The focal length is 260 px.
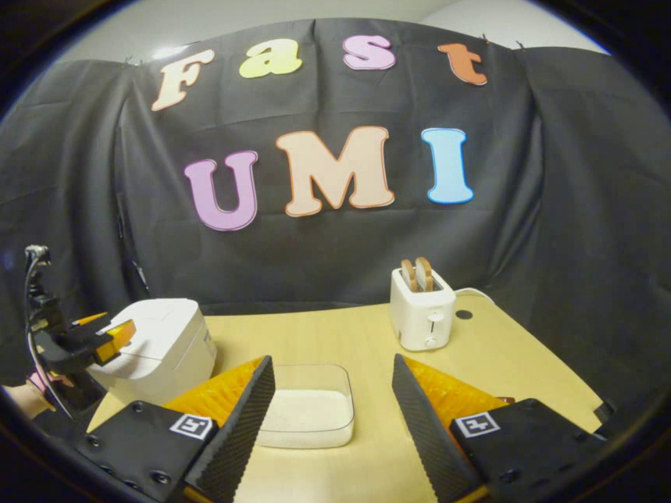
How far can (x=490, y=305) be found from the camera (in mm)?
707

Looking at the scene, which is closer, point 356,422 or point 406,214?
point 356,422

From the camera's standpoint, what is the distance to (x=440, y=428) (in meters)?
0.064

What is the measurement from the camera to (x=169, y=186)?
2.449ft

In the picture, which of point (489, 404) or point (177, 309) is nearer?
point (489, 404)

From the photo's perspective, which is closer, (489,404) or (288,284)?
(489,404)

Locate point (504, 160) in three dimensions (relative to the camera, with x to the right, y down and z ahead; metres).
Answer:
(0.630, -0.396, 0.726)

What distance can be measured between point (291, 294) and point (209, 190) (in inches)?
20.59

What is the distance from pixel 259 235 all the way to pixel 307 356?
0.484 metres

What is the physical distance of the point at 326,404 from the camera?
39.7 cm

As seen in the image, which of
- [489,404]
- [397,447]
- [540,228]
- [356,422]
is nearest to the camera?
[489,404]

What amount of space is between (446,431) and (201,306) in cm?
103.4

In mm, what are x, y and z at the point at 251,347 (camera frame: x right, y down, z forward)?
(-229, 294, 612)

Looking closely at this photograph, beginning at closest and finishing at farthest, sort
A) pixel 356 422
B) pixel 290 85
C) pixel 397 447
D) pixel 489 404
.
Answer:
pixel 489 404, pixel 397 447, pixel 356 422, pixel 290 85

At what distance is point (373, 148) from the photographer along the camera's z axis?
0.757 metres

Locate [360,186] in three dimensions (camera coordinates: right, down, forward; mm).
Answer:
(81, -242, 792)

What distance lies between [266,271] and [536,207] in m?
1.116

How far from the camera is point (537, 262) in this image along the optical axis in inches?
31.88

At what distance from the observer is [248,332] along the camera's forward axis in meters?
0.685

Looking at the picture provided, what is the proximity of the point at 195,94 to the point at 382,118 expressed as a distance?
705mm

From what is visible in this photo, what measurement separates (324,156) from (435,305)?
0.598 m

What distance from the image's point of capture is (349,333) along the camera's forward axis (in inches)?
26.03

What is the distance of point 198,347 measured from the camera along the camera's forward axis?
42.5cm
